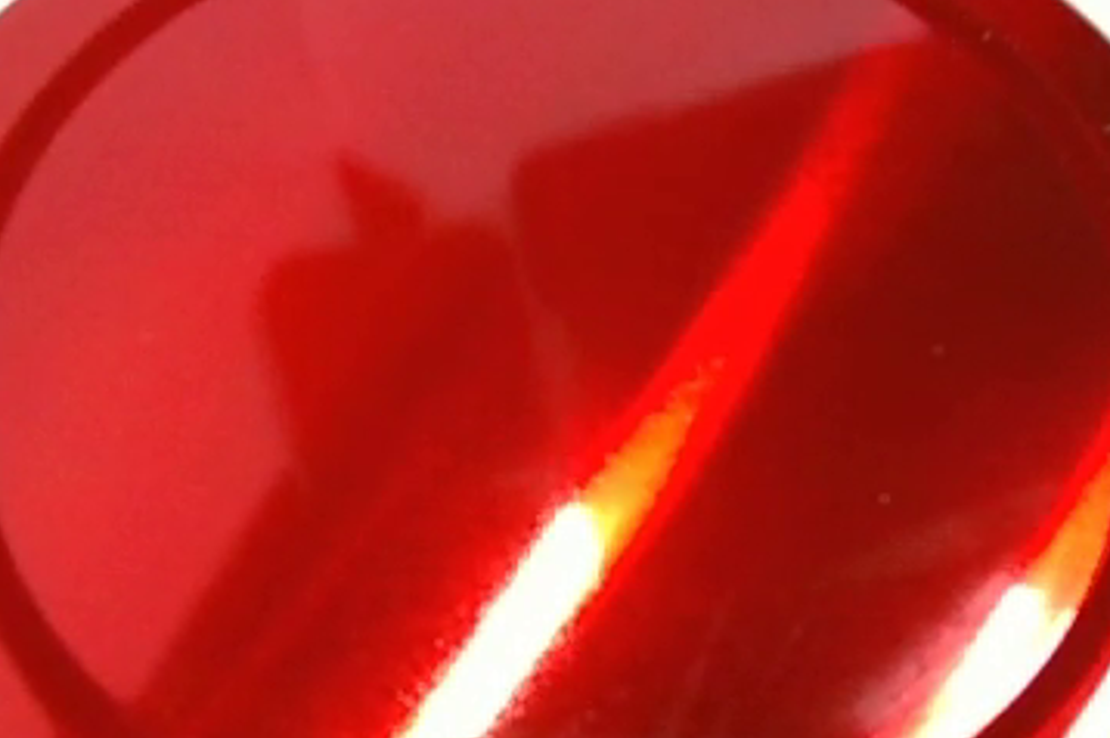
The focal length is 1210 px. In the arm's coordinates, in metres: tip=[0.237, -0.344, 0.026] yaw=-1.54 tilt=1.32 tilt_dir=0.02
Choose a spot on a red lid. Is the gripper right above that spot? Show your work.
Red lid: at (547, 398)
Spot straight below the gripper: (557, 699)
Offset right in the image: about -0.002 m
Offset up in the image: about -0.019 m (measured parallel to the ground, though from here the point appears above the landing spot)
Image right, in the arm's axes = (cos(yaw), sin(yaw)) = (cos(-1.54), sin(-1.54)) = (0.031, -1.000)
Image up, in the arm's axes = (-sin(yaw), cos(yaw)) = (1.000, 0.031)
Move = offset right * image right + offset up * image up = -0.002 * (0.031, -1.000) + (-0.019) * (1.000, 0.031) = (-0.019, 0.001) m
Goal = tip + move = (0.237, -0.344) + (-0.019, 0.001) = (0.218, -0.343) m
Distance to move = sqrt((-0.019)^2 + 0.001^2) = 0.019 m
Lined up (within 0.02 m)? 0.019 < 0.02, so yes
